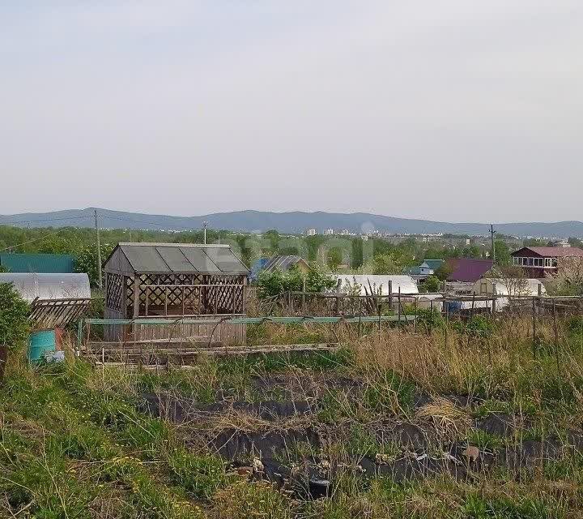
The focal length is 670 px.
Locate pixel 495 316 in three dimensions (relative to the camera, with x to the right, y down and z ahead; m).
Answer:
(3.86, 1.08, 12.62)

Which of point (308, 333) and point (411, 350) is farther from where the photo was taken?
point (308, 333)

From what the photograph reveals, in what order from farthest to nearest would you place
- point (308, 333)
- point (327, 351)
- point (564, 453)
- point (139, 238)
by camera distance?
point (139, 238)
point (308, 333)
point (327, 351)
point (564, 453)

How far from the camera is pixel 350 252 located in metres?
49.6

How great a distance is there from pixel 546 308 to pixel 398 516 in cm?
999

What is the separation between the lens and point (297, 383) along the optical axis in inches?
337

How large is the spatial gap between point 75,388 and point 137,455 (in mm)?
2631

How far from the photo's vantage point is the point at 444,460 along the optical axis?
567cm

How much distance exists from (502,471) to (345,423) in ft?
5.61

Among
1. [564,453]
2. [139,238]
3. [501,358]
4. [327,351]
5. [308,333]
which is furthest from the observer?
[139,238]

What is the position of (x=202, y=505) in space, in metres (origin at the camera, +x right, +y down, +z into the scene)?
(-0.65, 1.80, 4.87)

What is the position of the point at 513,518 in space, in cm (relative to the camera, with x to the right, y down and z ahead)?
(150, 175, 450)

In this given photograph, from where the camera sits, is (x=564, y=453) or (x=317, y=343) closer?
(x=564, y=453)

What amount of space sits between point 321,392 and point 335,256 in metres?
34.9

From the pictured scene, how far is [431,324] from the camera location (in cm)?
1188

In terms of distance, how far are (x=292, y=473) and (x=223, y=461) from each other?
28.1 inches

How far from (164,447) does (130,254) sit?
8.80m

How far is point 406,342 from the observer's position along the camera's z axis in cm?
907

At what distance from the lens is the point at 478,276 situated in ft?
152

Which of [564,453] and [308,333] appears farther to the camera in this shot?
[308,333]

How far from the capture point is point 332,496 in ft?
15.7

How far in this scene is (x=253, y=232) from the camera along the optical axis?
215 ft

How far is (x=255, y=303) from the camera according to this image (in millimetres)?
17000
